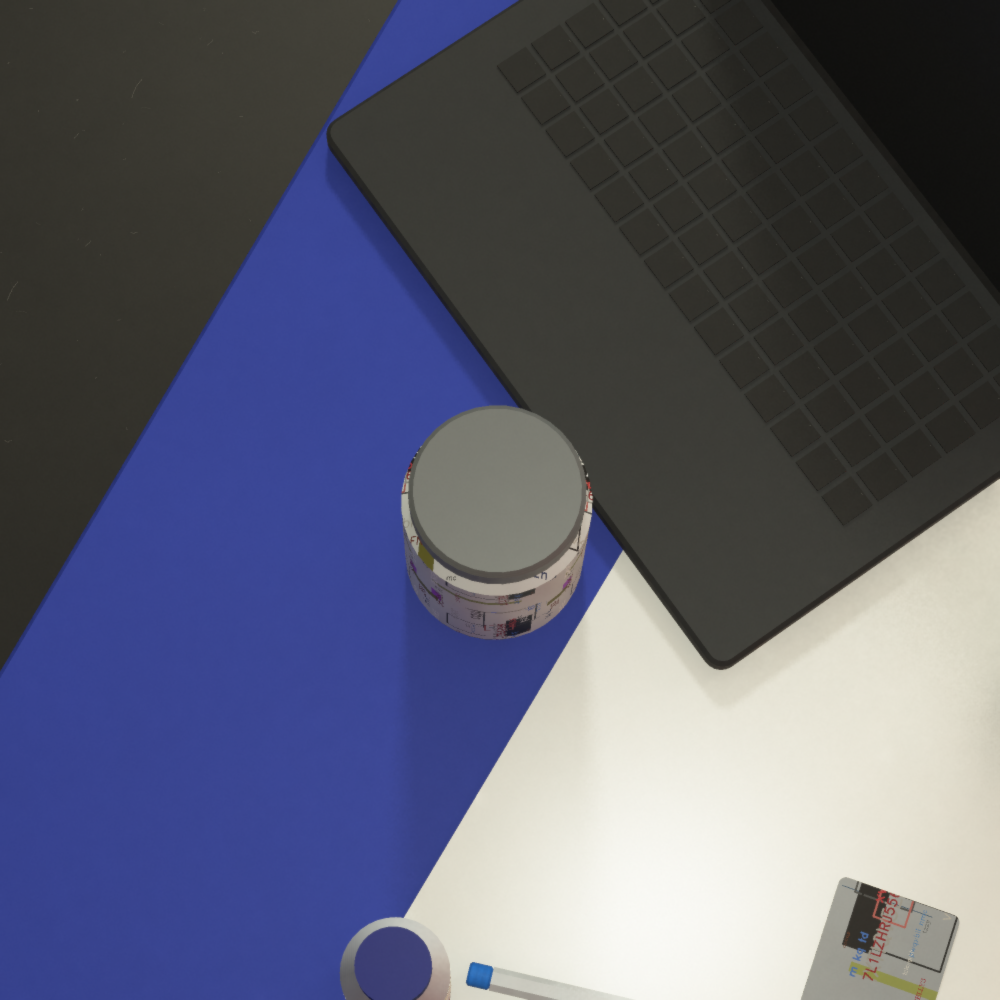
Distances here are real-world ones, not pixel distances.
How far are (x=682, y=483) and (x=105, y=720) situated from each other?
0.272 meters

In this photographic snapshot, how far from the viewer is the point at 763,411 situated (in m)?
1.255

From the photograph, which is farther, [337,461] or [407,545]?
[337,461]

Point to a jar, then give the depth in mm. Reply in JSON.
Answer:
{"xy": [495, 521], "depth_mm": 1137}

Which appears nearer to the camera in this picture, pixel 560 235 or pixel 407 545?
pixel 407 545

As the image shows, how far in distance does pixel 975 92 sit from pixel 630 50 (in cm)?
18.2

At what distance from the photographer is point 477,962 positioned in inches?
47.51

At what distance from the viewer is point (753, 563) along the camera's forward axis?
1.239 meters

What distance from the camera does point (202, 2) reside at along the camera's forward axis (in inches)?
87.14

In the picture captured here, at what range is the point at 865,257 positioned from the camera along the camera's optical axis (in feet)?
4.180

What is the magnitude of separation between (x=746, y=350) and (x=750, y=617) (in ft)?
0.396

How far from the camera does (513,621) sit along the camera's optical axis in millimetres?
1203

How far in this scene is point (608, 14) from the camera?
1301 mm

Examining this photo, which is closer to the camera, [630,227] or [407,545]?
[407,545]

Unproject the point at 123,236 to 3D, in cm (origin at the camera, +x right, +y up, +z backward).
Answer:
(-28.7, 20.1, -216.5)

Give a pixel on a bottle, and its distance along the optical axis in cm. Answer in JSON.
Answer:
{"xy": [395, 963], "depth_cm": 109.7}

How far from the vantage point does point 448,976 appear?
112.8 cm

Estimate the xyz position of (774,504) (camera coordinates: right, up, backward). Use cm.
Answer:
(12.0, -0.2, -124.6)

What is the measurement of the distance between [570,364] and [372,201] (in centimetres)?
11.7
